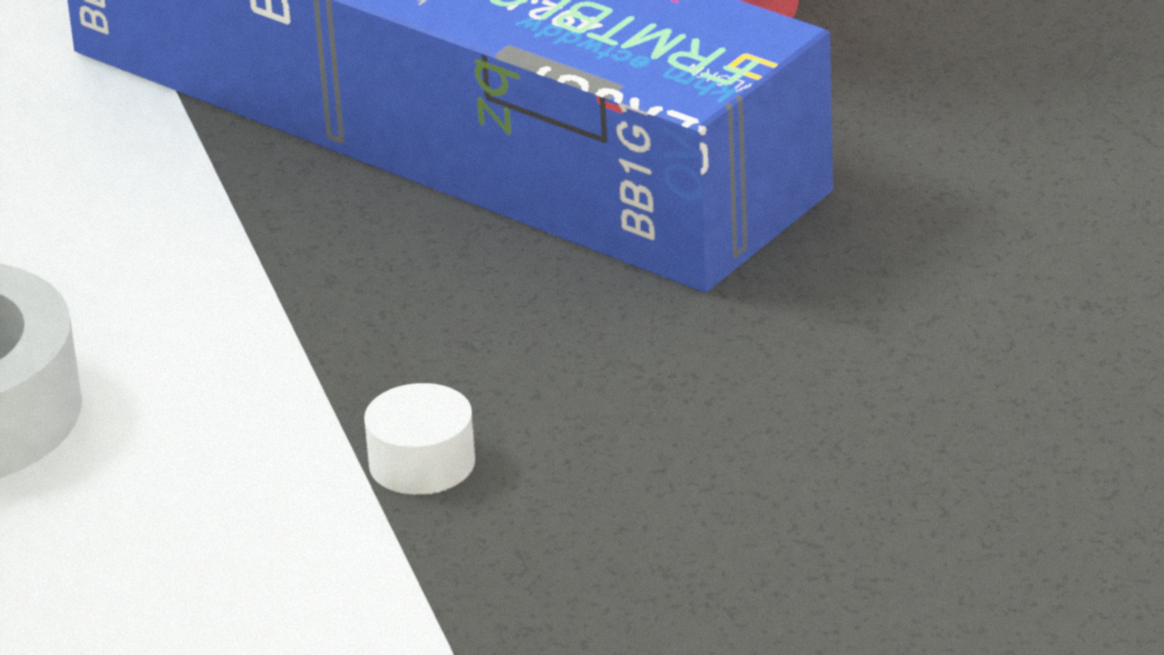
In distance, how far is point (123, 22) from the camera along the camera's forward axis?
940 millimetres

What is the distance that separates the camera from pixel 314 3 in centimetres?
89.8

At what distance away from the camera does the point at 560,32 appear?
0.877m

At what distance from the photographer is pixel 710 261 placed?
864mm

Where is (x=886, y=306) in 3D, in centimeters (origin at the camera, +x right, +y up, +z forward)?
(6.0, 0.4, 86.2)

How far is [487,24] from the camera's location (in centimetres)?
88.1

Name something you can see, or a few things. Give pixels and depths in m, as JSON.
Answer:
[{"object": "cap", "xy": [419, 438], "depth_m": 0.813}]

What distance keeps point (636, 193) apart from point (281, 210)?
0.265 feet

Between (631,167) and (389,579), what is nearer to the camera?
(389,579)

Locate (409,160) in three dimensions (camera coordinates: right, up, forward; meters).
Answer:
(-0.036, 0.035, 0.903)

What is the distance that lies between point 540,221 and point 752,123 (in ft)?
0.175

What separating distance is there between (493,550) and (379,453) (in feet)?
0.101

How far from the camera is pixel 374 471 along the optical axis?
2.694 ft

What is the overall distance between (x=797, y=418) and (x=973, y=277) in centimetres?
5.8

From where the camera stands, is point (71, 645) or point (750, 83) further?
point (750, 83)

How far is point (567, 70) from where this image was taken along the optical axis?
2.837 feet

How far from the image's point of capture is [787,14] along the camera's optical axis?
3.116 ft

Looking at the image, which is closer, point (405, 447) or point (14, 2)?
point (405, 447)
